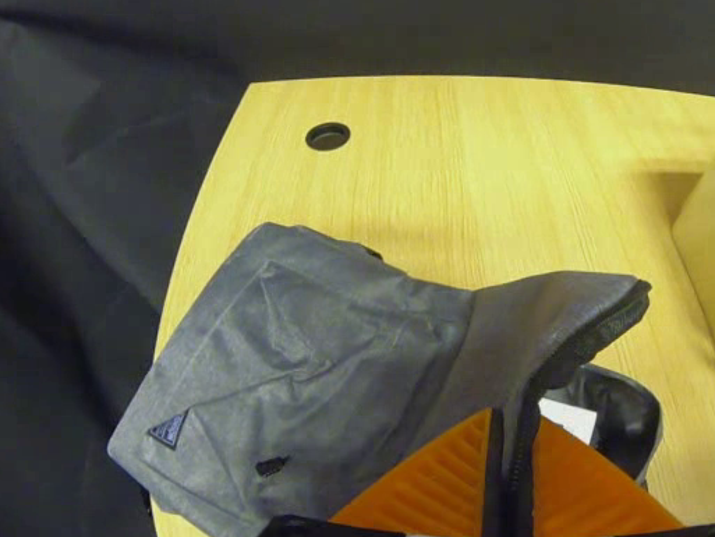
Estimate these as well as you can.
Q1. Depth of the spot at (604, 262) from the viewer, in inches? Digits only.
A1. 16.7

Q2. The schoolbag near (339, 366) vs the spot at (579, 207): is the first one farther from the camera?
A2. No.

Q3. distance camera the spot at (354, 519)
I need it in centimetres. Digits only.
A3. 8.7

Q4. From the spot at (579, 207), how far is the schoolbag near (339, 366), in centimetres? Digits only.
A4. 34.5

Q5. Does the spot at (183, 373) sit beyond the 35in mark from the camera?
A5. No.

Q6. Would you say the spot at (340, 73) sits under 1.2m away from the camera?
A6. Yes.

